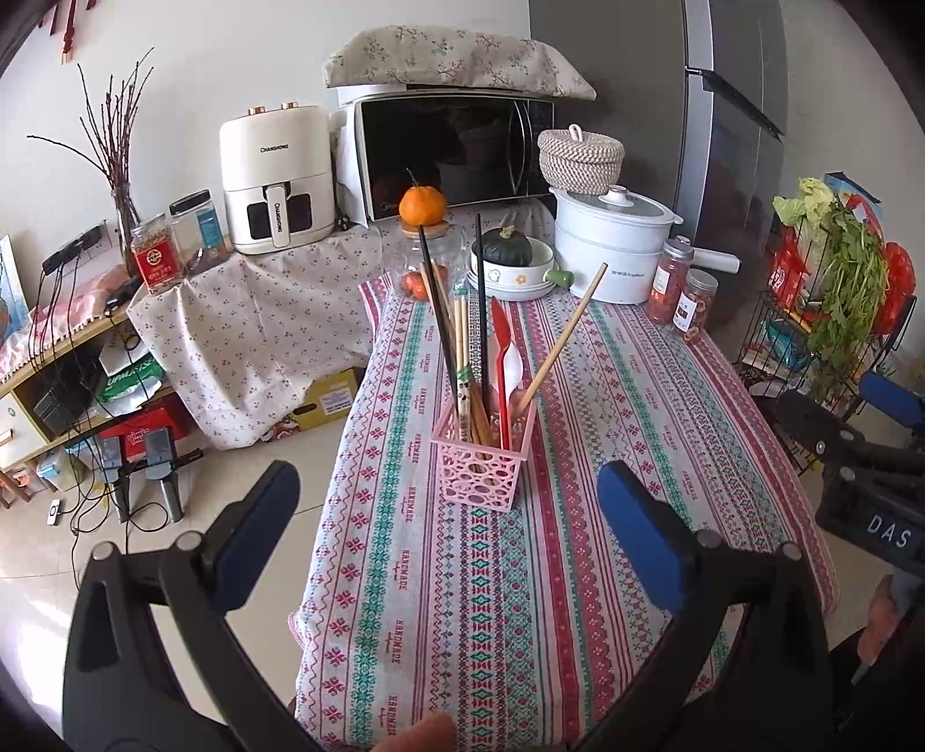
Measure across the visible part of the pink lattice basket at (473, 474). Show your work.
Physical size ≈ 7.6 cm
Edges: (431, 440), (528, 457)
Apparent size = √((528 − 431)² + (457 − 440)²) = 98 px
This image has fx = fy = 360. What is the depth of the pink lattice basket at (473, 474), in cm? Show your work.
Depth = focal length × physical size / apparent size = 360 × 7.6 / 98 = 27.9 cm
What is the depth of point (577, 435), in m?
0.389
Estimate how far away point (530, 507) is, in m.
0.324
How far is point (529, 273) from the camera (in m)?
0.563
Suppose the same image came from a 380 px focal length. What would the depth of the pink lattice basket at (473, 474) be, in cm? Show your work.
Depth = focal length × physical size / apparent size = 380 × 7.6 / 98 = 29.5 cm
